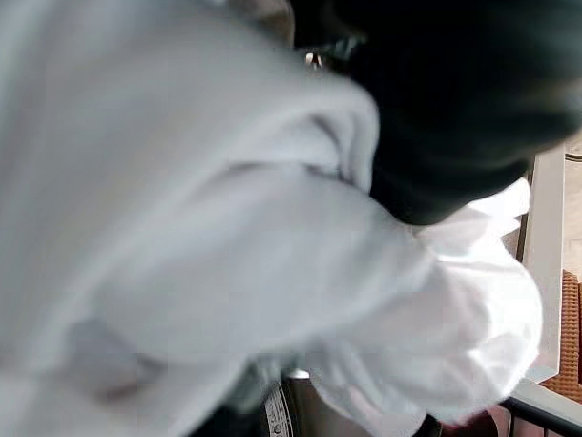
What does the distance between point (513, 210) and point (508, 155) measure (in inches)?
3.08

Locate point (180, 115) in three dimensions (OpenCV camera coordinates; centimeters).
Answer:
(-2.6, -2.4, 7.1)

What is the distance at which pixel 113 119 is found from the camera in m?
0.070

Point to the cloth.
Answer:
[175, 225]

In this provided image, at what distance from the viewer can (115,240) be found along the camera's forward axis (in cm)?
6.9

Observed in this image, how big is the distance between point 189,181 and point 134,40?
1.33 inches

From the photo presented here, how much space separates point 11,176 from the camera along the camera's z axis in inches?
2.67

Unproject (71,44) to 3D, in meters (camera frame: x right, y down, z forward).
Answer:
(-0.048, -0.038, 0.068)

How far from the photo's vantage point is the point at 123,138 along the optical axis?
70 millimetres

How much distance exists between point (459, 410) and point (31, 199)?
12.3cm

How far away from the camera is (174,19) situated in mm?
74

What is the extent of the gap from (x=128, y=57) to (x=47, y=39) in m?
0.016

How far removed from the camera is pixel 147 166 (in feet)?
0.229

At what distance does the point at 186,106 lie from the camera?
0.235 ft

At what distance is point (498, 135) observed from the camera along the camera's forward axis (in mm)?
61
